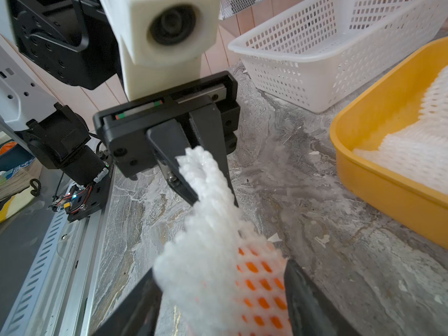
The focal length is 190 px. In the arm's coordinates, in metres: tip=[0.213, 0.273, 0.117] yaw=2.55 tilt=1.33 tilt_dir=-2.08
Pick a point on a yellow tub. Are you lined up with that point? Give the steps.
Yellow tub: pixel (411, 210)
Spot straight below the gripper: (266, 323)
Gap right in the image ≈ 0.130 m
Gap up in the image ≈ 0.052 m
Image right, in the arm's axes = (cos(yaw), sin(yaw)) = (cos(2.55), sin(2.55)) = (-0.830, 0.558)
Image up, in the arm's axes = (-sin(yaw), cos(yaw)) = (-0.558, -0.830)
Move = gap right × image right + gap up × image up = 0.130 × (-0.830, 0.558) + 0.052 × (-0.558, -0.830) = (-0.137, 0.029) m
Target = tip + move = (0.213, 0.273) + (-0.137, 0.029) = (0.076, 0.302) m
Length of the move = √((-0.137)² + 0.029²) = 0.140 m
Lined up (within 0.02 m)? 0.140 ≥ 0.02, so no
